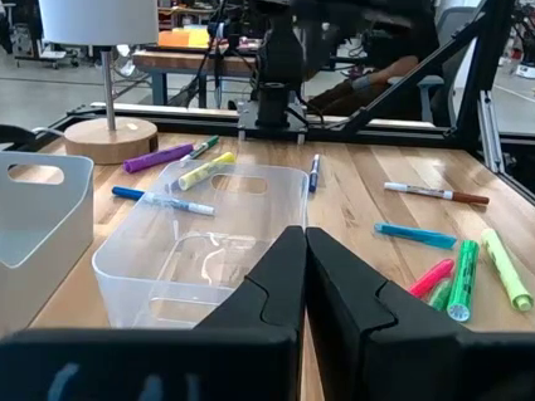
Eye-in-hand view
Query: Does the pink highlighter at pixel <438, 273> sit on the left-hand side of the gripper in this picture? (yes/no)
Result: No
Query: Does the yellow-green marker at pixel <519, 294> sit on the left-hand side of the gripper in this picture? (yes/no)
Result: No
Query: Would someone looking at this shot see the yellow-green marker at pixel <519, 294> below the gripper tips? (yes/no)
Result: Yes
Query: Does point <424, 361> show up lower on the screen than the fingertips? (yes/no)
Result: Yes
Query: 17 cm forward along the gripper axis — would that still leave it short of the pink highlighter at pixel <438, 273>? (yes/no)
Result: Yes
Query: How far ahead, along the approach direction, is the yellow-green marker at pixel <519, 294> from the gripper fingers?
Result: Around 198 mm
